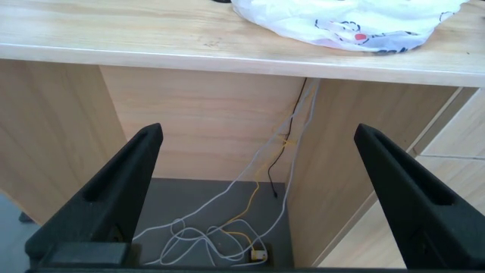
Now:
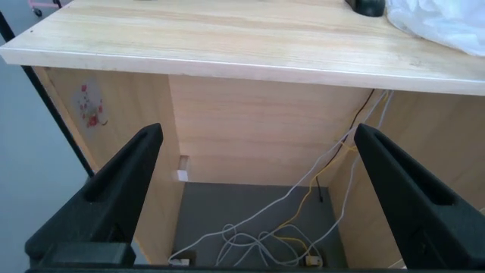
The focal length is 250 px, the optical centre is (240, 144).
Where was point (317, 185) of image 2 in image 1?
[269, 180]
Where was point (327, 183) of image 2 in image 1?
[283, 179]
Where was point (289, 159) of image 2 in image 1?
[237, 154]
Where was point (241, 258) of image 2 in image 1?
[186, 251]
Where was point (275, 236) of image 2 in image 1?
[223, 231]
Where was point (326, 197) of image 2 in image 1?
[281, 193]
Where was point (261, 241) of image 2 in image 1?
[208, 235]
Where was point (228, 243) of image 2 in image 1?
[175, 237]
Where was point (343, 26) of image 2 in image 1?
[174, 12]
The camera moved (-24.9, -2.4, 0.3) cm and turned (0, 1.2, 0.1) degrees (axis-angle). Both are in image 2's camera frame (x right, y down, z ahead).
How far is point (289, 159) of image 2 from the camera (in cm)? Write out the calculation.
Same point in image 1: (237, 154)
Lens distortion: small
With the camera's turn undone = (237, 154) rotated by (0, -1.2, -0.1) degrees = (232, 154)
Shift in x = 232 − 289 = -57 px
Pixels from centre = 232 − 240 = -8 px
Depth = (focal length × move right − pixels from centre × move ahead) / shift = (250 × (-24.9) − (-8) × 0.3) / (-57) = (-6225 − (-2.4)) / (-57) = -6222.6 / (-57) = 109.2 cm
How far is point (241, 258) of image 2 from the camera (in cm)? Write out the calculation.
Same point in image 1: (186, 251)
Lens distortion: small
With the camera's turn undone = (186, 251) rotated by (0, -1.2, -0.1) degrees = (181, 252)
Shift in x = 181 − 241 = -60 px
Pixels from centre = 181 − 240 = -59 px
Depth = (focal length × move right − pixels from centre × move ahead) / shift = (250 × (-24.9) − (-59) × 0.3) / (-60) = (-6225 − (-17.7)) / (-60) = -6207.3 / (-60) = 103.5 cm
